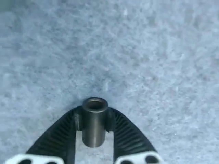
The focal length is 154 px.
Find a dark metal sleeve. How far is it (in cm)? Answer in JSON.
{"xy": [93, 123], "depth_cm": 10.8}
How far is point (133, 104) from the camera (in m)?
0.119
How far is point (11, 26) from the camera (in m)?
0.094
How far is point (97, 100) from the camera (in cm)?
11.3
